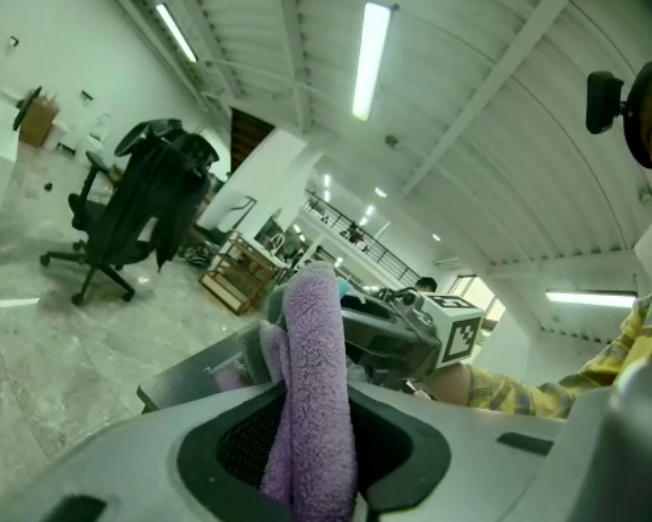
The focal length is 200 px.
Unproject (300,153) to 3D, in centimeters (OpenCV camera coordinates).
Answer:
(-38.7, -176.3, 306.1)

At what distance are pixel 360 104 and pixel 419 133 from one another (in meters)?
0.767

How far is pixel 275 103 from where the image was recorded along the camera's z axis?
3094 millimetres

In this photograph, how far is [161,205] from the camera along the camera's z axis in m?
0.879

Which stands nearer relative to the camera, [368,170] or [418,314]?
[418,314]

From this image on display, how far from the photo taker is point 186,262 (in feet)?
7.646

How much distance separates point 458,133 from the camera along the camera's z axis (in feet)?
5.134

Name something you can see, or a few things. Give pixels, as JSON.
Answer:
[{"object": "purple cloth", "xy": [317, 393]}]

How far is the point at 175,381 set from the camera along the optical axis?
152 mm

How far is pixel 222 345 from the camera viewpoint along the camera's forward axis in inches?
11.00

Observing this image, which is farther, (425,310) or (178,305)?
(178,305)

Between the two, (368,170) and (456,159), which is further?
(368,170)

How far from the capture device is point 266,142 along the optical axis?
3306mm

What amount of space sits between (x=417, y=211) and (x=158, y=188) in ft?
10.476

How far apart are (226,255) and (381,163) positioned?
264.2 cm

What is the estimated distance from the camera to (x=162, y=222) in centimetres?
98.5

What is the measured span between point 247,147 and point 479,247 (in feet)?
16.392

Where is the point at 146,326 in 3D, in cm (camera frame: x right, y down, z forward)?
(-118.0, 41.2, 96.6)
